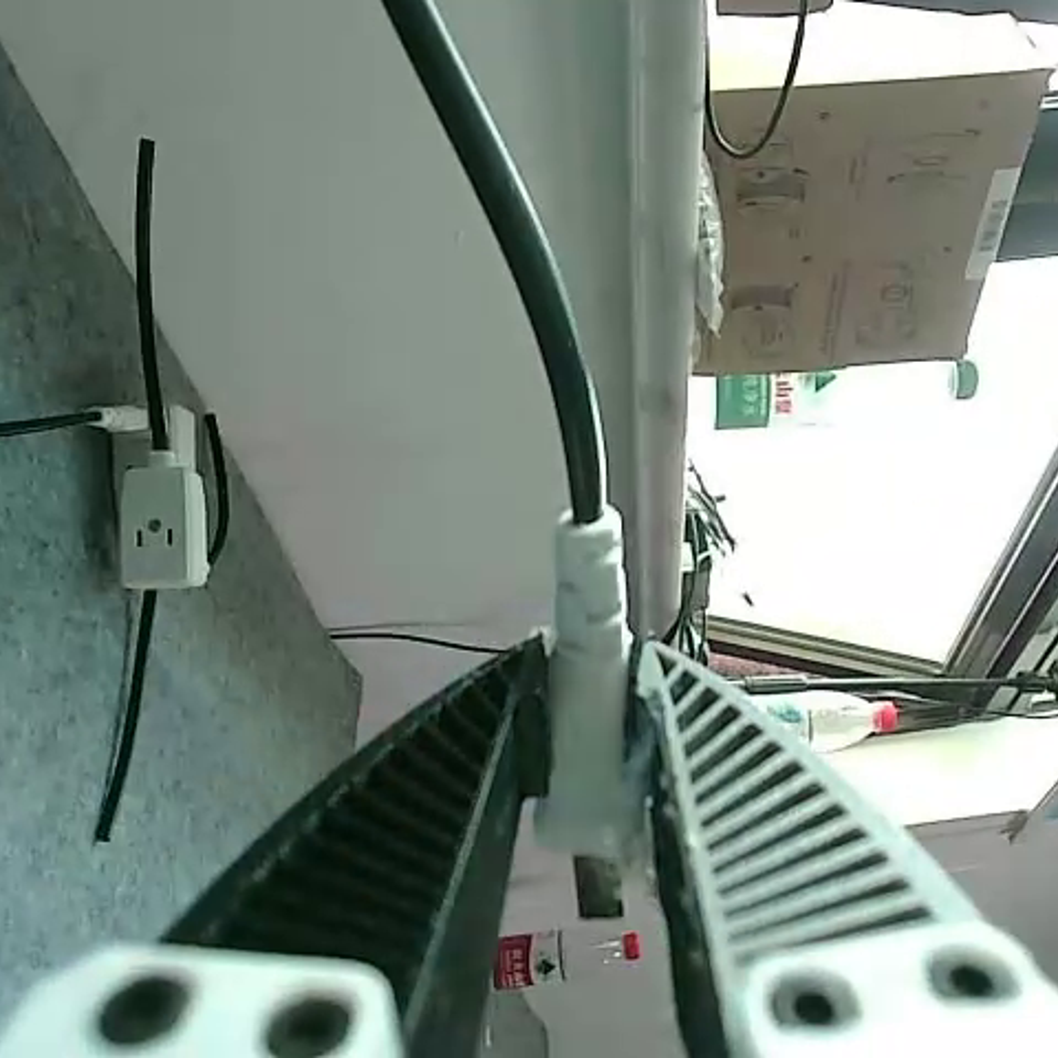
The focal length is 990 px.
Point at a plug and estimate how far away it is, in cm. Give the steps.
Location: (164, 494)
Edges: (159, 452), (165, 589)
Size in pixels = √((165 − 159)² + (589 − 452)²) = 137 px
Physical size ≈ 5.8 cm
Depth = focal length × physical size / size in pixels = 990 × 5.8 / 137 = 41.9 cm
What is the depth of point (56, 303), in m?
0.406
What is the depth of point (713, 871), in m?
0.090
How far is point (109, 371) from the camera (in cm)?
44.4
